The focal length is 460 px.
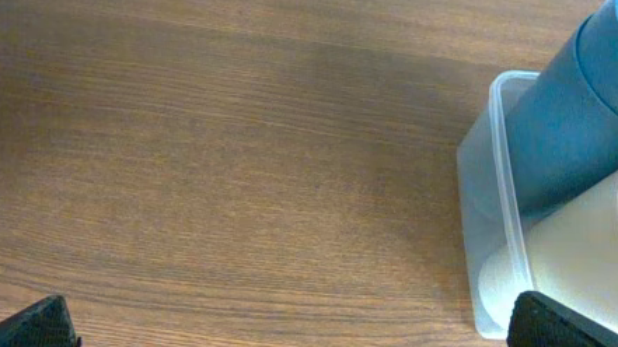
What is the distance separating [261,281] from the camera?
0.347 meters

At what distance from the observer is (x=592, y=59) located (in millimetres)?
236

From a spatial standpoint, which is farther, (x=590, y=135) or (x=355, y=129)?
(x=355, y=129)

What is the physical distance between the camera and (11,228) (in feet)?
1.125

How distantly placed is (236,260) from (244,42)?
213mm

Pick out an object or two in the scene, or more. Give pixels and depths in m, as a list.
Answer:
- blue cup (611, 73): 0.225 m
- container (491, 186): 0.319 m

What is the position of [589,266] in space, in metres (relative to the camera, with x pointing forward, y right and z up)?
(0.234, 0.141, -0.047)

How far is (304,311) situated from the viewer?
1.121 ft

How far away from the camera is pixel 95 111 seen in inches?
15.41

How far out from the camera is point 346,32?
0.455m

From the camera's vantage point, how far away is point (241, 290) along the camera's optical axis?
1.126 feet

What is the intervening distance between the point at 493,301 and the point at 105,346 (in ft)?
0.897

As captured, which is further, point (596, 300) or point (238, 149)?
point (238, 149)

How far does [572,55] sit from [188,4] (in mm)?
350

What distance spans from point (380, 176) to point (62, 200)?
26.1 centimetres

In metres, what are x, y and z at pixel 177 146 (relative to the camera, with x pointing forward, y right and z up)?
(0.386, -0.113, 0.023)

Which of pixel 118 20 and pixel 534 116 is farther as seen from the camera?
pixel 118 20

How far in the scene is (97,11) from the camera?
1.432 ft
